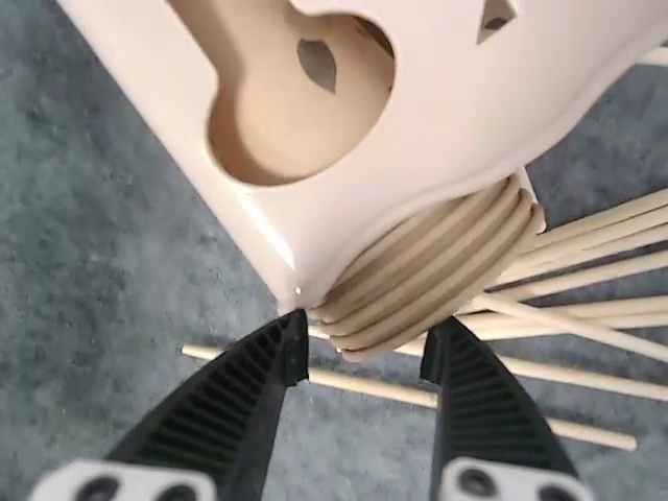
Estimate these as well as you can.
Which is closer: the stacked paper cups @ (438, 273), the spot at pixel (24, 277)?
stacked paper cups @ (438, 273)
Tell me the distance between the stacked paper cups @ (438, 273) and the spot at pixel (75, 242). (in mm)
156
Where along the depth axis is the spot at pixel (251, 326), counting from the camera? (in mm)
205
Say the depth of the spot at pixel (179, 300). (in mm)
205
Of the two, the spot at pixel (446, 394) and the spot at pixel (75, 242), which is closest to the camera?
spot at pixel (446, 394)
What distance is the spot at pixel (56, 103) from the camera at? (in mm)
191
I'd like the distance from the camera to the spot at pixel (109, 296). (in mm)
206
